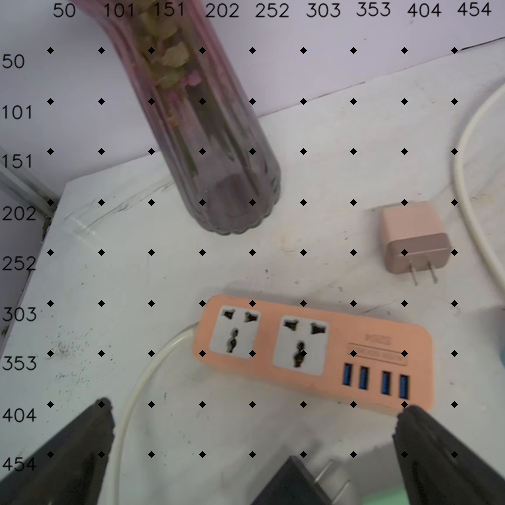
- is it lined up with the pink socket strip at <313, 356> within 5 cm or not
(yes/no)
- no
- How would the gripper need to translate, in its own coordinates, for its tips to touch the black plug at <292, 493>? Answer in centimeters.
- right 1.9 cm, down 9.5 cm, forward 2.7 cm
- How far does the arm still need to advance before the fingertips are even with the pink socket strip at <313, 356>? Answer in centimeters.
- approx. 8.1 cm
